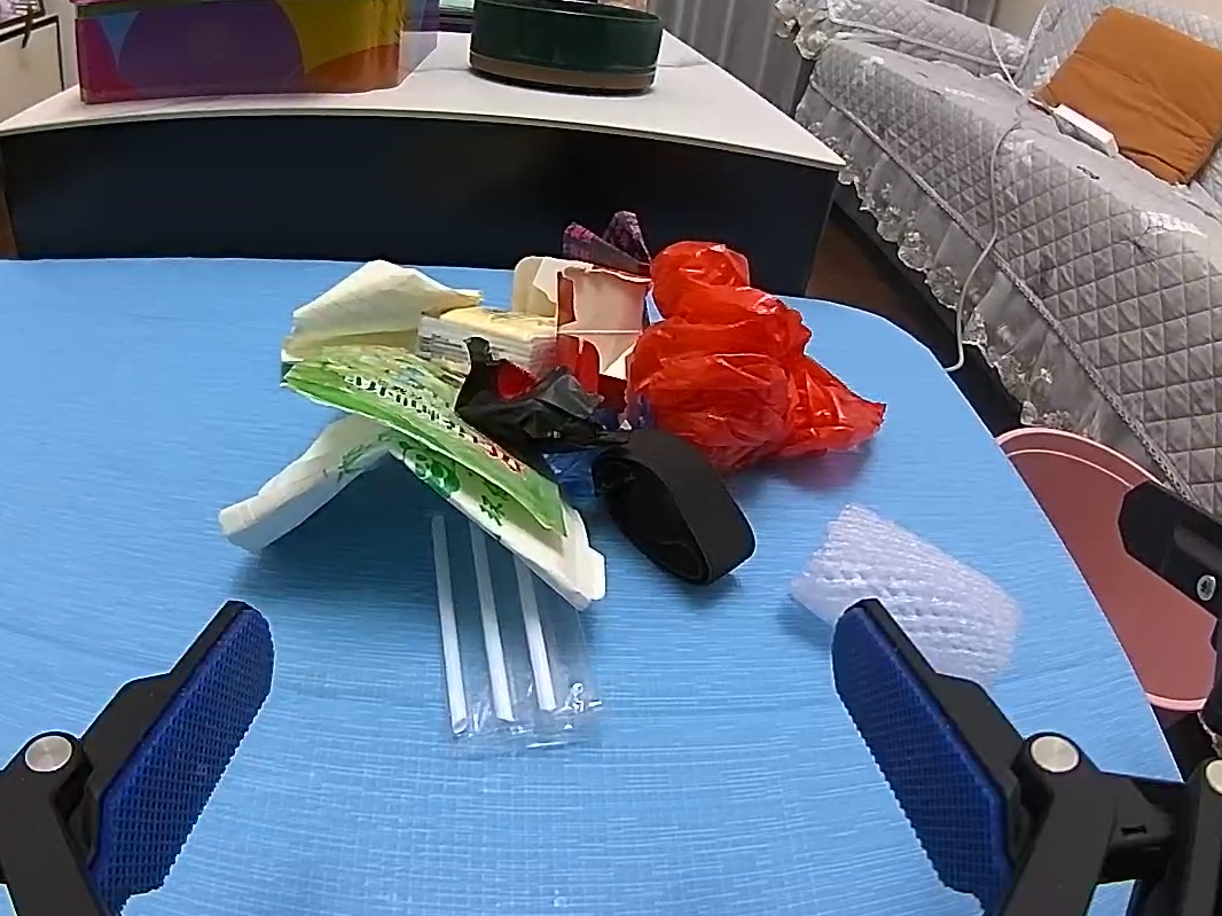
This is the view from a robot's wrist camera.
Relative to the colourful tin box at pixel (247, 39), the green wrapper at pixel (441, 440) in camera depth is closer.
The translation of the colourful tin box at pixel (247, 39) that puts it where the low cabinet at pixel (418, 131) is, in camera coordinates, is 116 mm to the right, 72 mm down and 13 mm forward.
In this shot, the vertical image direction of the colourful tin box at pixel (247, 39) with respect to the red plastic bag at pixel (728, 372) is up.
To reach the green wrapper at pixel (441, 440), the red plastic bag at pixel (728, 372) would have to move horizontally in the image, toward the left.
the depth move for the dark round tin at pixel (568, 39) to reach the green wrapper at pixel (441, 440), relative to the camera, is closer
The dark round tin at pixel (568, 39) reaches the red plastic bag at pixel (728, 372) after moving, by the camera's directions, 56 mm to the right, 235 mm down and 174 mm back.
